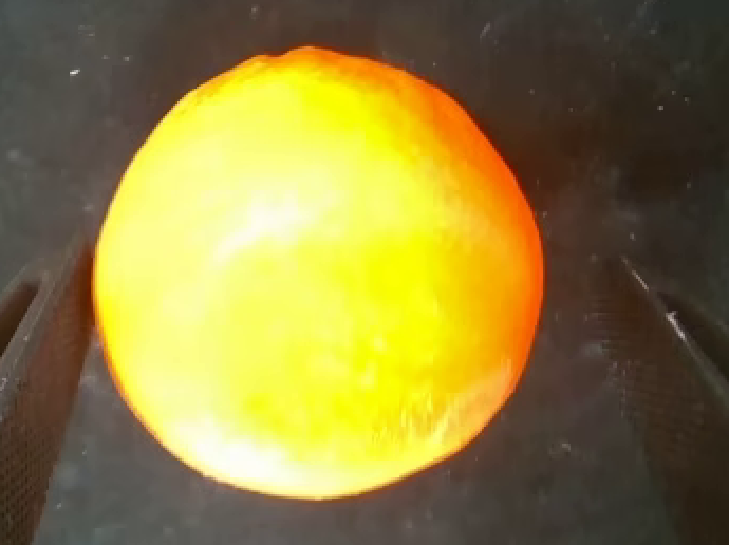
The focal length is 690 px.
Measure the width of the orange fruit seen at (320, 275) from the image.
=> It measures about 7.0 centimeters.
